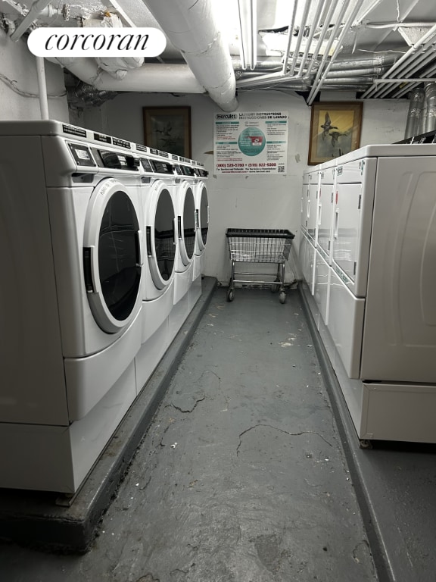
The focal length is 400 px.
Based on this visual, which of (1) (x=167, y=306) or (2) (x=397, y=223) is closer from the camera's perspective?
(2) (x=397, y=223)

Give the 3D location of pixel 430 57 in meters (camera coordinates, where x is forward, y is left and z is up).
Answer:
(3.29, -1.76, 1.93)

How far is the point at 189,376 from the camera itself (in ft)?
9.41

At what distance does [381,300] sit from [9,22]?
317 cm

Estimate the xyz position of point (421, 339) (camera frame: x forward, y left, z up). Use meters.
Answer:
(1.81, -0.94, -0.22)

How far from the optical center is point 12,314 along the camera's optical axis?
4.76 ft

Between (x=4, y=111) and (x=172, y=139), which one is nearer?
(x=4, y=111)

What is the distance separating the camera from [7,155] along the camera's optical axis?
1.31 m

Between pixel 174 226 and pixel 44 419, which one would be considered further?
pixel 174 226

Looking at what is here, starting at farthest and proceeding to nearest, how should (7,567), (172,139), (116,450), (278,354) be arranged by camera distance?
(172,139) → (278,354) → (116,450) → (7,567)

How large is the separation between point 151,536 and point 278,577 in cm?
51

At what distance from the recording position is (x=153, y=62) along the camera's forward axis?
13.5 ft

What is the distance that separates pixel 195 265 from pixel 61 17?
7.31ft

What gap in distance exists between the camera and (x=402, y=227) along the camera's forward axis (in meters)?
1.72

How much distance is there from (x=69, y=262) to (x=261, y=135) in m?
4.12

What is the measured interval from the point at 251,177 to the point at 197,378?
10.1ft

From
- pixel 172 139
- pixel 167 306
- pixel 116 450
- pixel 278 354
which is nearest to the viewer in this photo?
pixel 116 450

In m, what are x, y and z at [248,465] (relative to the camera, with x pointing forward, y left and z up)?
(1.97, -0.15, -0.87)

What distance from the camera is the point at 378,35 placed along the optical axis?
11.7 feet

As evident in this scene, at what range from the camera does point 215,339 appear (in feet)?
11.6

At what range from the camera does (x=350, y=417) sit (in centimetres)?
214

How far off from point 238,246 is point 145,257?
9.89ft

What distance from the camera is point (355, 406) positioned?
2.06 m
